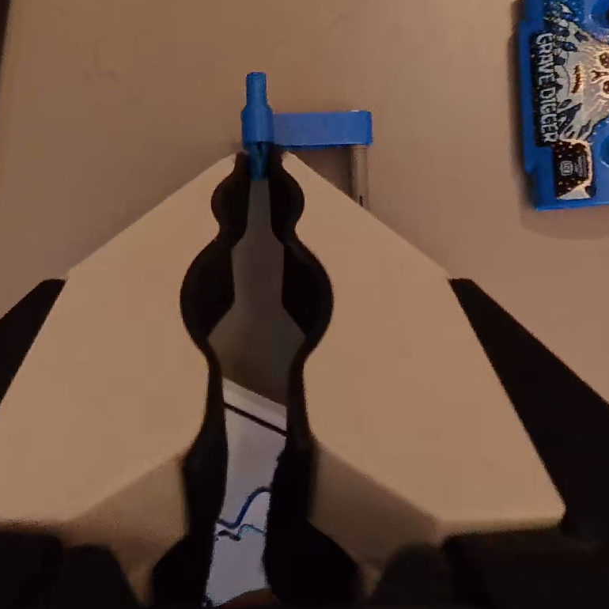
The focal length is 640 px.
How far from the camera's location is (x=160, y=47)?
162 mm

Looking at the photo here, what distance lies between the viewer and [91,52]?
0.16 m

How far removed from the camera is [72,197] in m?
0.17

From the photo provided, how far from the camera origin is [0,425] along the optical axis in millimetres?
72

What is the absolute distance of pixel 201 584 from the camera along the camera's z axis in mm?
164
